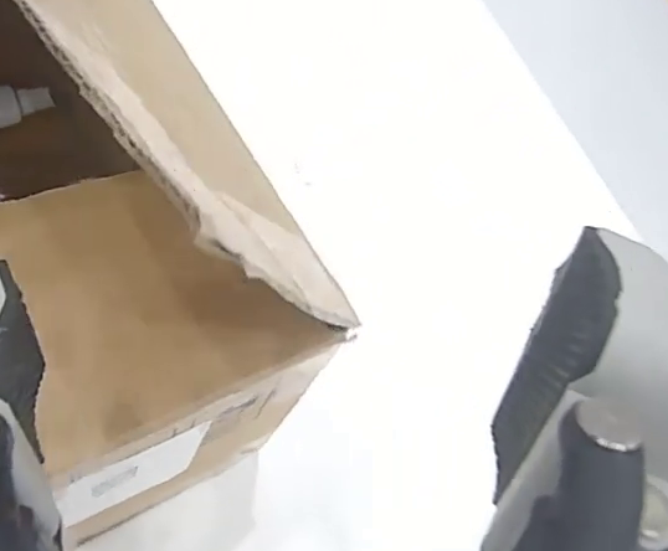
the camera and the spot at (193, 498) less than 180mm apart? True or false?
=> false
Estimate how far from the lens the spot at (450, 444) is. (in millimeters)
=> 370
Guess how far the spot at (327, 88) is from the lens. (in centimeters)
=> 49.5
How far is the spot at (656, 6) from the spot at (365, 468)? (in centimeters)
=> 225.7
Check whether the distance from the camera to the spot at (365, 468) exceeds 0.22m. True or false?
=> true
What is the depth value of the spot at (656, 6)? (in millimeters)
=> 2041
